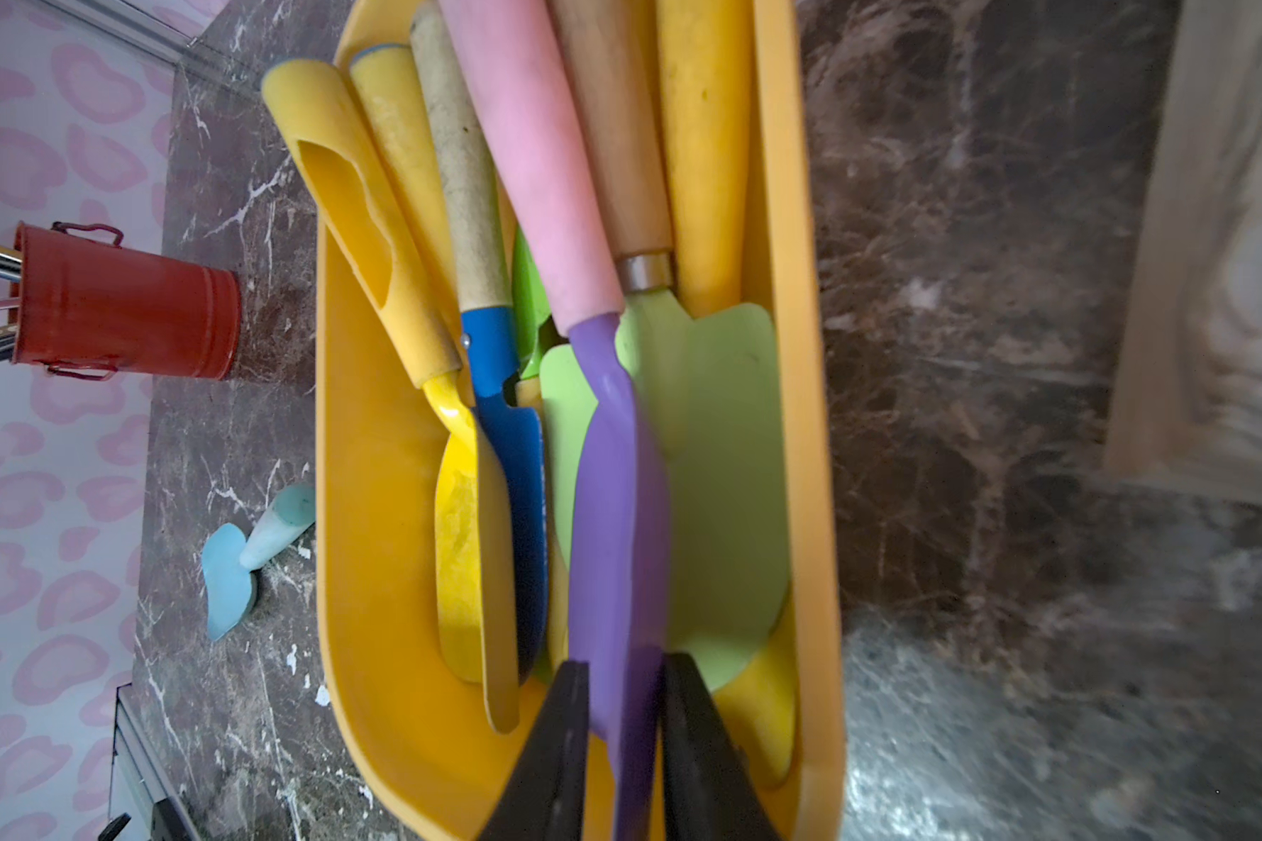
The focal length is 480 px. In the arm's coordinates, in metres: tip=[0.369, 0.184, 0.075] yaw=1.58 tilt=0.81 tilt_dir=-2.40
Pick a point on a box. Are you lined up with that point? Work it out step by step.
Box: pixel (374, 543)
Going straight down, the gripper lands at: (696, 638)
Gap right in the image: about -0.115 m
Gap up in the image: about 0.016 m
Image right, in the arm's axes = (cos(yaw), sin(yaw)) = (cos(1.58), sin(1.58)) = (-0.009, 1.000)
Image up, in the arm's axes = (-sin(yaw), cos(yaw)) = (-1.000, -0.009)
Move = gap right * image right + gap up * image up = -0.115 * (-0.009, 1.000) + 0.016 * (-1.000, -0.009) = (-0.015, -0.115) m
New position = tip + move = (0.369, 0.184) + (-0.015, -0.115) = (0.354, 0.069) m
Length of the move = sqrt((-0.015)^2 + (-0.115)^2) = 0.116 m
Lined up (within 0.02 m)? 0.116 >= 0.02, so no
